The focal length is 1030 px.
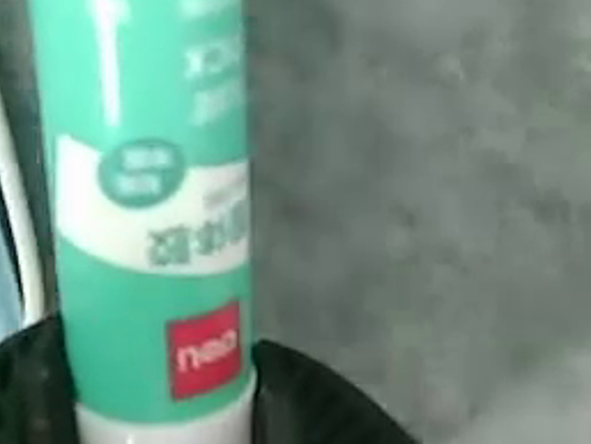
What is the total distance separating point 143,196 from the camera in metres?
0.103

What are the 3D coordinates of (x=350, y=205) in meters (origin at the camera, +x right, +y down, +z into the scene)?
(0.007, -0.002, 0.127)

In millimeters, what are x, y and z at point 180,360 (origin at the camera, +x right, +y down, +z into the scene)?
(-12, 15, 112)

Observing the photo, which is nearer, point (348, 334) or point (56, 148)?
point (56, 148)

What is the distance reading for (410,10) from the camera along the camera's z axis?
11.6cm

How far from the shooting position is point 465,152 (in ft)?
0.406

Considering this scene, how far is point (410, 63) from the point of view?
0.119 metres

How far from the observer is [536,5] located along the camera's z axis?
4.57 inches

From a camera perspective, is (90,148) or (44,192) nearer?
(90,148)

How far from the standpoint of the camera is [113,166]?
0.102 metres

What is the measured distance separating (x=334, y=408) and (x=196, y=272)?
0.92 inches

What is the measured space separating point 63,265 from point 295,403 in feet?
0.100

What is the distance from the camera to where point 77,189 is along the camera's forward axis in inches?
4.13

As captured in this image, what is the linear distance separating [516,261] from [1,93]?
0.066 metres

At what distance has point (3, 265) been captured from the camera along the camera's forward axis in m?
0.128

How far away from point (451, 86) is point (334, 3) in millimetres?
17

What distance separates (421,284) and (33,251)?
0.161 feet

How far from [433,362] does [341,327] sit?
0.013 metres

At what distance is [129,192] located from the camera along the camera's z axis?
0.103 m

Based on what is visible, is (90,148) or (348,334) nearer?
(90,148)

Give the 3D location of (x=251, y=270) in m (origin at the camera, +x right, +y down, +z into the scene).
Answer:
(-0.006, 0.006, 0.130)
